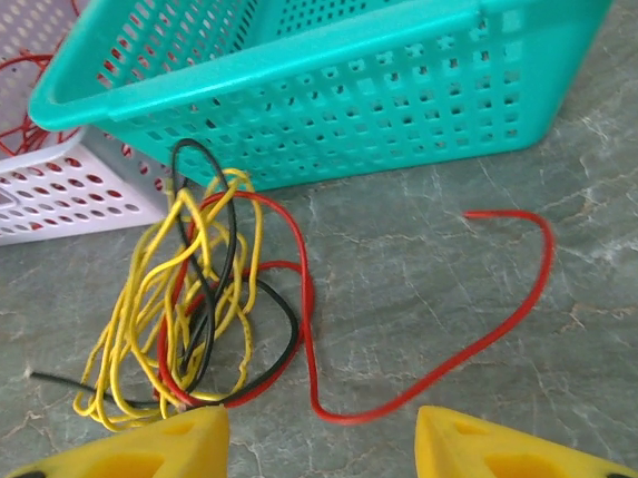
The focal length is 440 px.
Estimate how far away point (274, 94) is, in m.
0.17
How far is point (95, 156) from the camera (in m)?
0.23
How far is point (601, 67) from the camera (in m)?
0.22
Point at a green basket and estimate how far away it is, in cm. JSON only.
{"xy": [303, 91], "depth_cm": 17.1}
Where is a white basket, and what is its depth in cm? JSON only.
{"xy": [86, 184], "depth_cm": 25.1}
